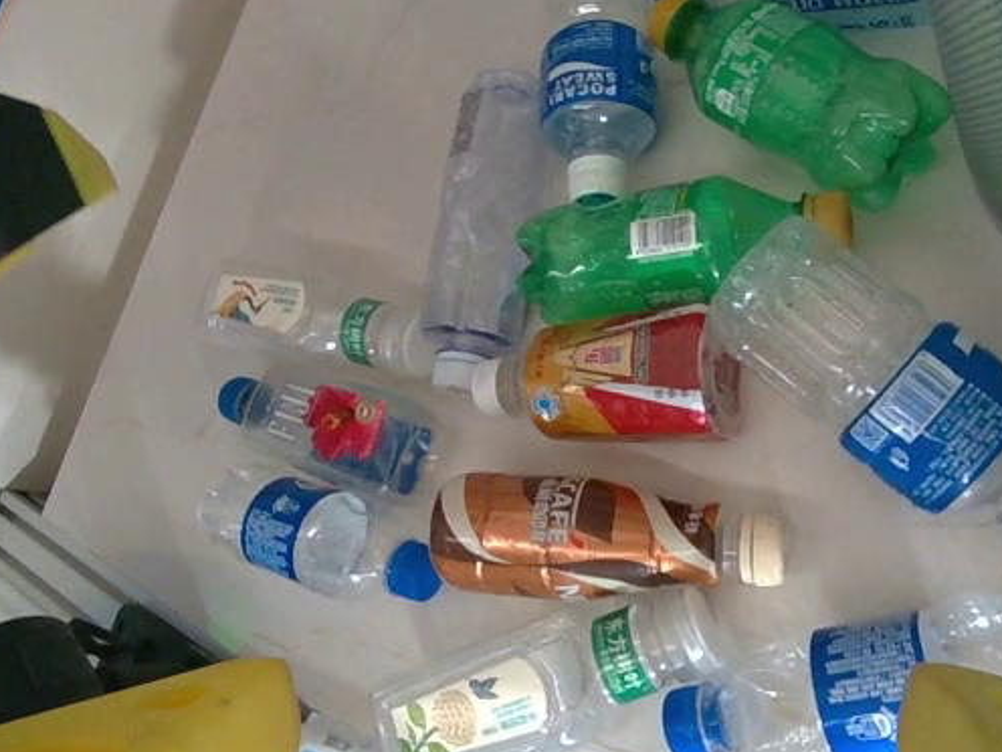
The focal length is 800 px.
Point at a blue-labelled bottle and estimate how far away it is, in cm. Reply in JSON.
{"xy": [598, 63], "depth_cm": 39.7}
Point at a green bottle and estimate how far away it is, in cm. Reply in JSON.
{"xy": [778, 73], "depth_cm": 34.9}
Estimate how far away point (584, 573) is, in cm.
35.2
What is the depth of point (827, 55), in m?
0.34
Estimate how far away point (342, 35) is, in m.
0.59
